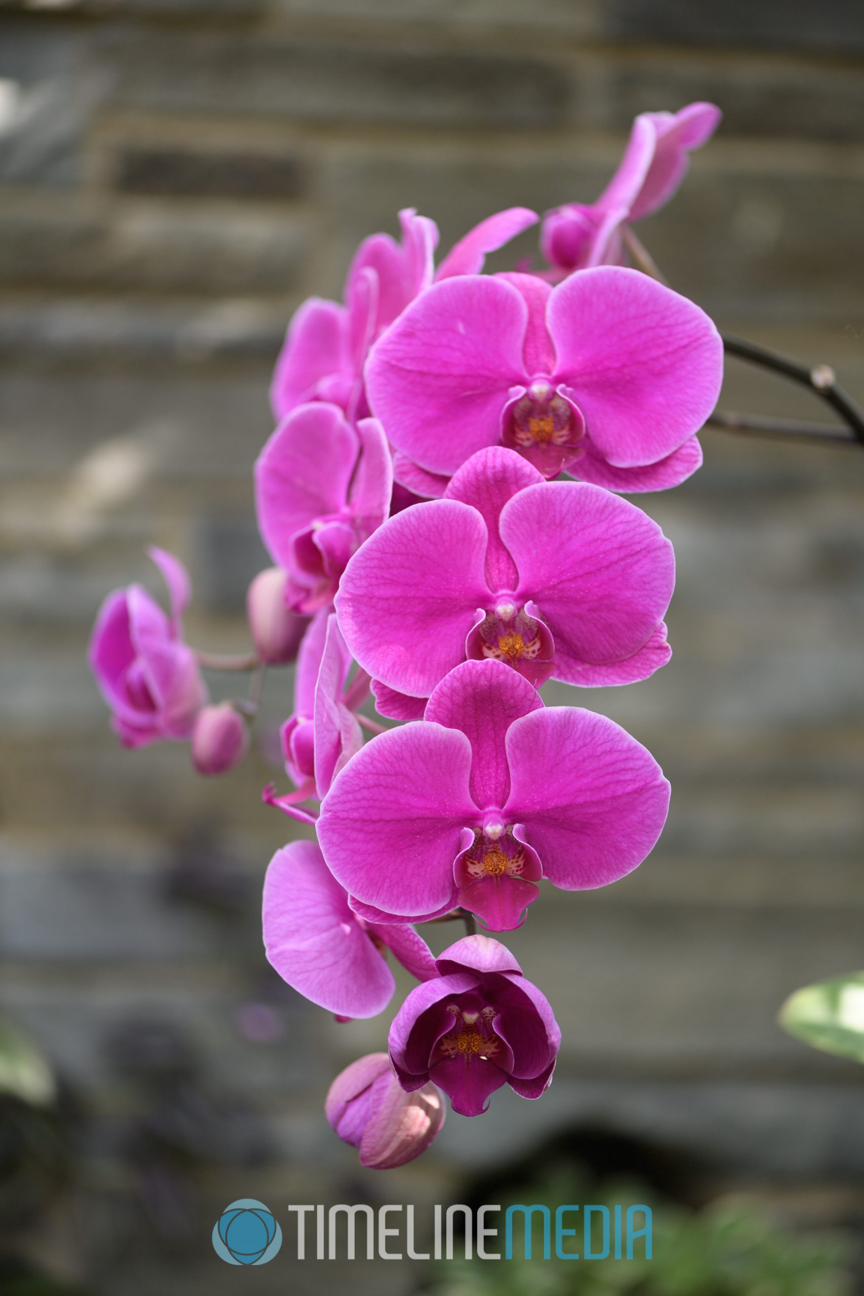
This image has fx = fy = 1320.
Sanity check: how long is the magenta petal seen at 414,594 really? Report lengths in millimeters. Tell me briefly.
close to 47 millimeters
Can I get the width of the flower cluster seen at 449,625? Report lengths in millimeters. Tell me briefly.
Just about 140 millimeters.
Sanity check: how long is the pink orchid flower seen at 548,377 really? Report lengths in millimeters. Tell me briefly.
It measures roughly 94 millimeters.
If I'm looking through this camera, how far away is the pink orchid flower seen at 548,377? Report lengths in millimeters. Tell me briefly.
That's 354 millimeters.
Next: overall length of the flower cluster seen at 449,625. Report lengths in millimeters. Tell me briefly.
Somewhere around 270 millimeters.
